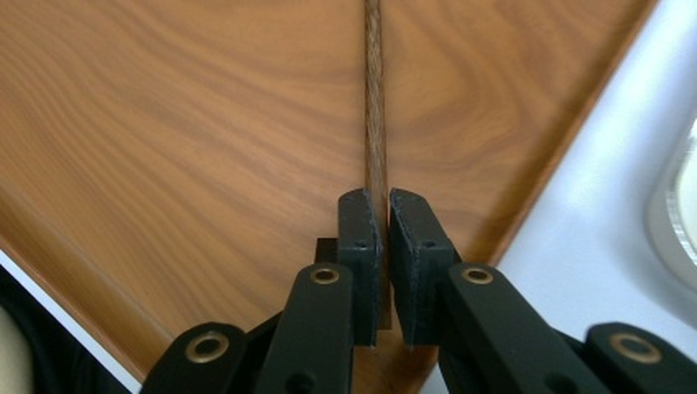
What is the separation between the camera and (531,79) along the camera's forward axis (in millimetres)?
141

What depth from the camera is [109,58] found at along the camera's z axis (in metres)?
0.143

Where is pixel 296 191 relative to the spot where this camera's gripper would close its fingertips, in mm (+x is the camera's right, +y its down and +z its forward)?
(-27, -8, 13)

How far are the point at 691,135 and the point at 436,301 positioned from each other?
0.379 ft

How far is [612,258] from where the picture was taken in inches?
4.76

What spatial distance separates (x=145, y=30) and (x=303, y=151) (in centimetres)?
8.8

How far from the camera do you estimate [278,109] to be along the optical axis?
0.136 m

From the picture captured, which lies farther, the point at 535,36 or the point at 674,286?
the point at 535,36

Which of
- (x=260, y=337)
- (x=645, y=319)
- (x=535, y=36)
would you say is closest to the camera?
(x=260, y=337)

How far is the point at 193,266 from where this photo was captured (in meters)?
0.118

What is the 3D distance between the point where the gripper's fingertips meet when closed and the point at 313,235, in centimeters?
2.3

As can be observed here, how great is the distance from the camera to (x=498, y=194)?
0.125 m

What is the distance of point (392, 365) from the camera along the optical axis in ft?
0.308

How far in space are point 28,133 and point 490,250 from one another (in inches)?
6.77

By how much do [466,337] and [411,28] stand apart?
0.423ft

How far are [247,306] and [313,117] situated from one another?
0.071 metres

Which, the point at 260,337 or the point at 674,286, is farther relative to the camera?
the point at 674,286

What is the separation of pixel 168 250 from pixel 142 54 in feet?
0.271

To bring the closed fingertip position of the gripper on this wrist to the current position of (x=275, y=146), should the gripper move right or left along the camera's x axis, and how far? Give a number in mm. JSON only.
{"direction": "left", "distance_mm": 35}

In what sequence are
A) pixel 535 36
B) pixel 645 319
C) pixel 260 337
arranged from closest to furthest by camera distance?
1. pixel 260 337
2. pixel 645 319
3. pixel 535 36

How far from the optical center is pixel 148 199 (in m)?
0.124

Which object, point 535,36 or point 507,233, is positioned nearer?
point 507,233

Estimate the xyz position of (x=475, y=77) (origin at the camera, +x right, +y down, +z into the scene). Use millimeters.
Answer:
(51, -47, 141)

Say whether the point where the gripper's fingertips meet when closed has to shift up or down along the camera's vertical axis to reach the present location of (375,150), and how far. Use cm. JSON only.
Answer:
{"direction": "up", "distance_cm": 2.3}

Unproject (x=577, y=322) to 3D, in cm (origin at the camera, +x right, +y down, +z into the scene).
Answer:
(7.4, 4.1, 11.5)

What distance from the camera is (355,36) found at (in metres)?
0.147

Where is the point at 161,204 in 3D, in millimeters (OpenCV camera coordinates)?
(-65, 3, 124)
